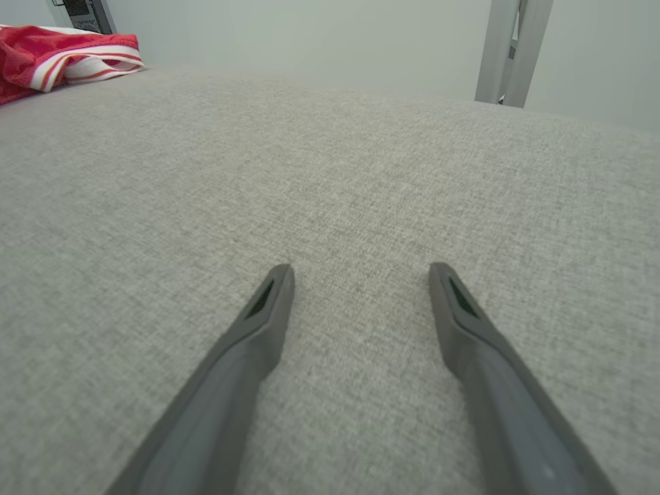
Input: Find the distance between the plain pale wall at <321, 34> and the camera.
A: 62.3 centimeters B: 122.5 centimeters C: 241.1 centimeters
Output: A
Input: Find the distance between the surface at <204, 21> and the camera.
A: 228.3 centimeters B: 131.4 centimeters C: 75.6 centimeters
Output: C
Input: Find the distance between the surface at <24, 415> and the camera.
A: 8.2 centimeters B: 4.5 centimeters C: 2.5 centimeters
Output: A
